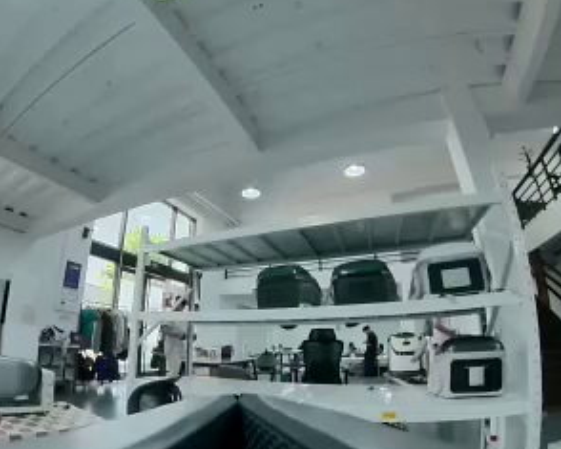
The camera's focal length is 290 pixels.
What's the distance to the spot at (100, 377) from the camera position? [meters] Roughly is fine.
3.91 m.
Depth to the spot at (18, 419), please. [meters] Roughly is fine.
0.95 m.
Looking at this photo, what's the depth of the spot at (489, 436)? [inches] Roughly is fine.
44 in.
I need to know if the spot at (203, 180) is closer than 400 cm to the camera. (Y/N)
Y.
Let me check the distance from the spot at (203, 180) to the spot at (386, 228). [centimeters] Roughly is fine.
163 cm.
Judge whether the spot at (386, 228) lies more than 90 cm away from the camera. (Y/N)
Y.
